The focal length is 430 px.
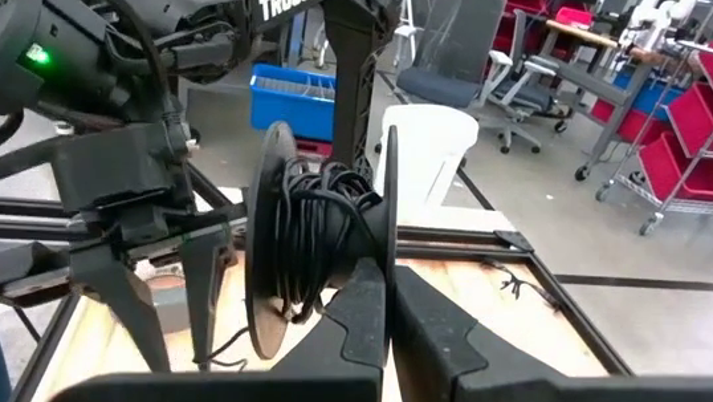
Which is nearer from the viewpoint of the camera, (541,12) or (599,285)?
(599,285)

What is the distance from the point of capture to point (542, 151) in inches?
149.59

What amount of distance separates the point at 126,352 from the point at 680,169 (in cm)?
327.0

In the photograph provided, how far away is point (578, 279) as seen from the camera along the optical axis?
2245 mm

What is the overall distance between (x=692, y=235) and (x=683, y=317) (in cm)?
113.1

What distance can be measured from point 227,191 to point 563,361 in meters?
0.627

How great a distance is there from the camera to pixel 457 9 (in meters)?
2.914

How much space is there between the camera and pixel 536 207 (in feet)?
9.404

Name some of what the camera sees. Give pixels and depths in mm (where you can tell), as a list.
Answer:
- thin wire [316, 238]
- small black disc [274, 238]: 125 mm

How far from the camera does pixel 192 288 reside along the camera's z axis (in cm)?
24.4

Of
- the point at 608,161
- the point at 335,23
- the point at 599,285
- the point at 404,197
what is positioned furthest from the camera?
the point at 608,161

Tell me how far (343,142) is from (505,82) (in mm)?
3388

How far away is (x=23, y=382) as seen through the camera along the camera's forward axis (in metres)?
0.426

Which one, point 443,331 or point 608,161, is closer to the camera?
point 443,331

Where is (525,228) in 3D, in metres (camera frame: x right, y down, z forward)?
(1.015, 0.168, 2.595)

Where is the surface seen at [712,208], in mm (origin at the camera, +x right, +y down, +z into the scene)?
(2350, 53, 2858)

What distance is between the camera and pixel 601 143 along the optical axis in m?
3.390

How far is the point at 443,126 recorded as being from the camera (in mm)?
1922
